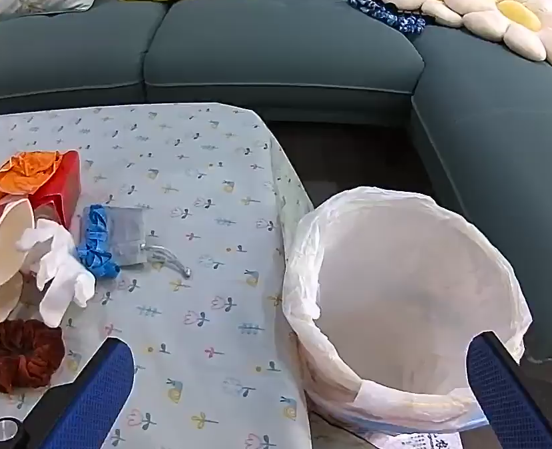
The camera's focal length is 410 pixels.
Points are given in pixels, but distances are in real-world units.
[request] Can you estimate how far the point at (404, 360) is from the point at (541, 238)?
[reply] 299 mm
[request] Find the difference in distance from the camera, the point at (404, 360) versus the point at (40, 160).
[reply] 124 mm
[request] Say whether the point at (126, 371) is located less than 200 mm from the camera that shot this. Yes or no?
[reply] yes
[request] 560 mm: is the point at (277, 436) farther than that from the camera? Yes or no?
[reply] no
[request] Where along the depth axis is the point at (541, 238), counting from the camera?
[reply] 565 mm
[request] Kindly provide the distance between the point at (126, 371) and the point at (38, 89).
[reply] 1035 mm
